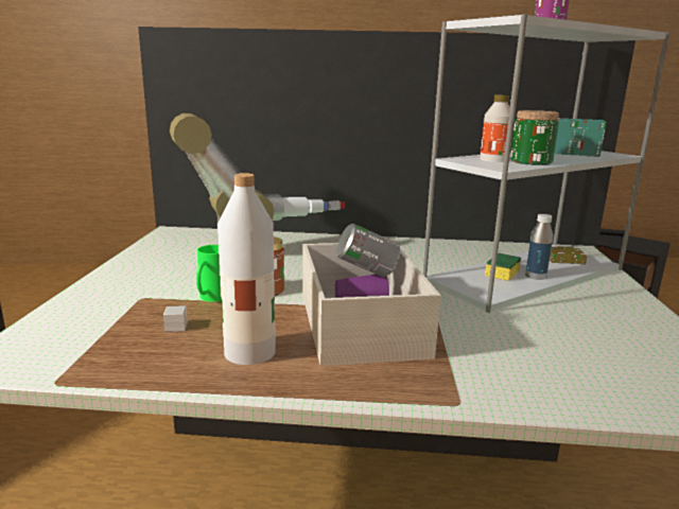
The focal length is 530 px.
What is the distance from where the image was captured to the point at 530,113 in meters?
1.097

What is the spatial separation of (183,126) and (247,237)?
0.500 m

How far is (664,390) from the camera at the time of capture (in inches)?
33.46

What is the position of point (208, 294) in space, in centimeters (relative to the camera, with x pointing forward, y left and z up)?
(112.9, 27.7, -8.4)

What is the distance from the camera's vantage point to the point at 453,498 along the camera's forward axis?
1657 millimetres

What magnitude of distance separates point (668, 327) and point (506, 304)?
0.313 metres

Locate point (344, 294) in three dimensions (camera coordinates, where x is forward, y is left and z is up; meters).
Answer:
(1.072, -0.010, -0.080)

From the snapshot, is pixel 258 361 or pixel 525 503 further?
pixel 525 503

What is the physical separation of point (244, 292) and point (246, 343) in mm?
91

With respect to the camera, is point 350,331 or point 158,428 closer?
point 350,331

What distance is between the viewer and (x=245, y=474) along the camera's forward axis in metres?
1.737

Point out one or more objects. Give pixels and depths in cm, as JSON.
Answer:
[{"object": "box", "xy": [568, 255], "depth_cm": 137.5}, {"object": "bottle", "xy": [495, 130], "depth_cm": 113.7}, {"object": "mug", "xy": [208, 273], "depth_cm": 111.3}]

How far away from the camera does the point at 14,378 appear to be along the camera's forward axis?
2.760 feet

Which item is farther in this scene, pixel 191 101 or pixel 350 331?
pixel 191 101

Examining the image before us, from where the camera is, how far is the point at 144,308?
1.097m

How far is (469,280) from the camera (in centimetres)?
125.2

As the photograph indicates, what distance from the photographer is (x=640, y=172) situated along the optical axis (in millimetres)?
1304

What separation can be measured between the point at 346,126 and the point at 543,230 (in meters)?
0.623
